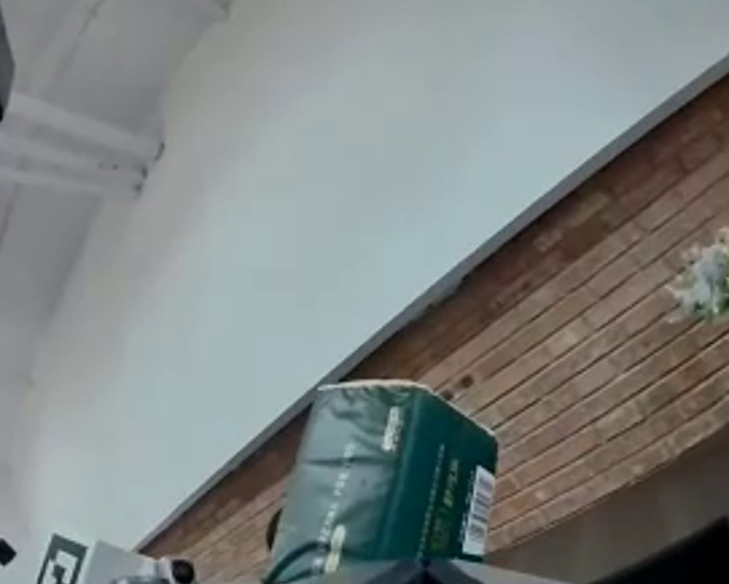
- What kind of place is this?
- It's an indoor space with a brick and pale-painted wall and a white beamed ceiling.
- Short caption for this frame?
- Green package against a brick wall, tilted view
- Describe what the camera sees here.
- The view is tilted, looking up at a pale wall with a band of brown brick below it and white beams at the upper left. A dark green package with light lettering and a barcode is at the bottom, just above dark gripper parts at the edge. Some pale flowers show at the right edge, and a white item with a dark green marking is at the lower left.
- Could you estimate how far the packet seen at (402, 469) is from the camera?
- About 14.7 centimetres from the camera.
